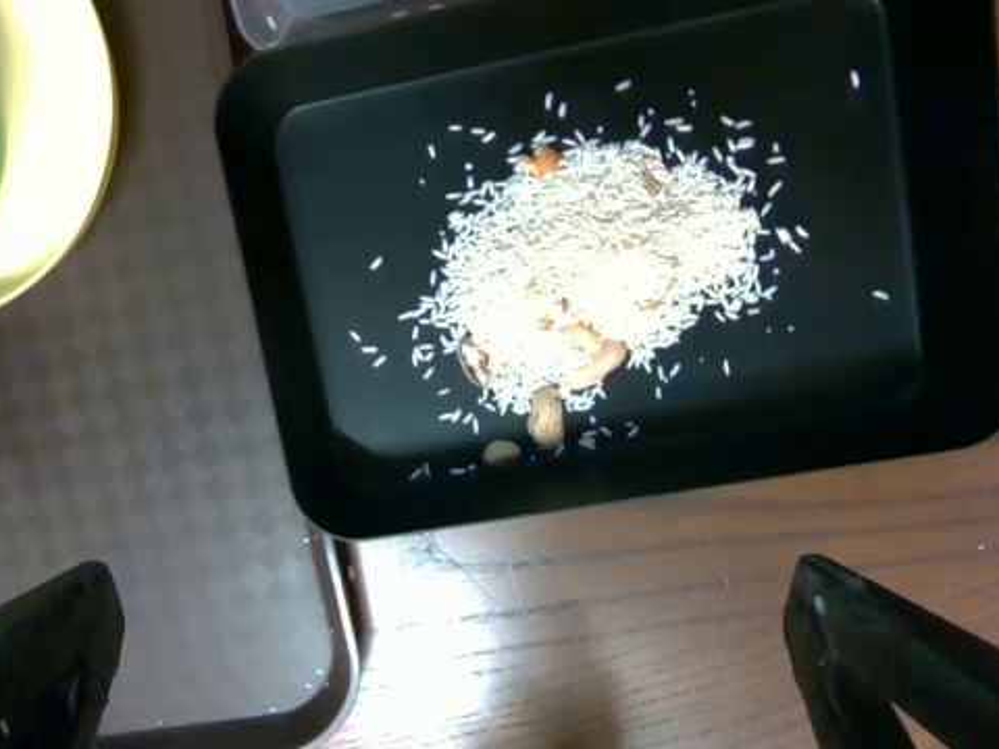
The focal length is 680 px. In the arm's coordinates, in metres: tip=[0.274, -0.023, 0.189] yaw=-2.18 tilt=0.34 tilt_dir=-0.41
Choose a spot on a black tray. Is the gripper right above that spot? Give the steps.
Black tray: at (887, 381)
Going straight down, the gripper lands at: (474, 410)
Error right in the picture ≈ 0.171 m
Error up in the picture ≈ 0.016 m
Picture right, in the arm's axes = (cos(yaw), sin(yaw)) = (cos(-2.18), sin(-2.18)) = (-0.572, -0.820)
Picture up, in the arm's axes = (-sin(yaw), cos(yaw)) = (0.820, -0.572)
Move = error right * picture right + error up * picture up = 0.171 * (-0.572, -0.820) + 0.016 * (0.820, -0.572) = (-0.085, -0.149) m
New position = tip + move = (0.274, -0.023) + (-0.085, -0.149) = (0.189, -0.172) m
Length of the move = sqrt((-0.085)^2 + (-0.149)^2) = 0.172 m
Lined up (within 0.02 m)? 0.172 >= 0.02, so no
